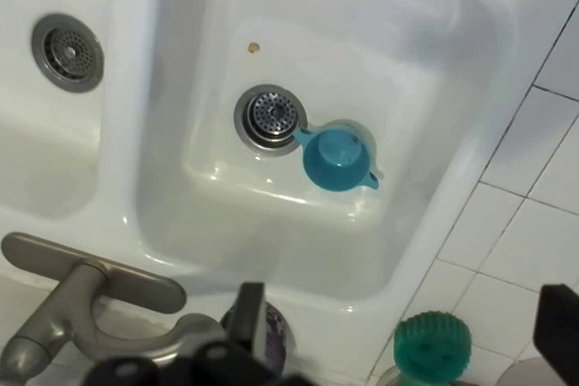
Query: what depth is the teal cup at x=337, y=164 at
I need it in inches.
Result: Close to 30.0 inches.
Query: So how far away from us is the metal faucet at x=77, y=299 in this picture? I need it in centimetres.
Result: Maybe 64.3 centimetres.
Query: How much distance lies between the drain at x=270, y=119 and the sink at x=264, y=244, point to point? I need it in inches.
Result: Roughly 7.4 inches in a straight line.
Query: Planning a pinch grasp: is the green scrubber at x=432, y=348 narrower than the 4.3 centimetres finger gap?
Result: No
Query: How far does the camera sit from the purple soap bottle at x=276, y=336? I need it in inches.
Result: About 26.7 inches from the camera.
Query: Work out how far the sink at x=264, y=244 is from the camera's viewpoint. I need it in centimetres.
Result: Roughly 77.0 centimetres from the viewpoint.
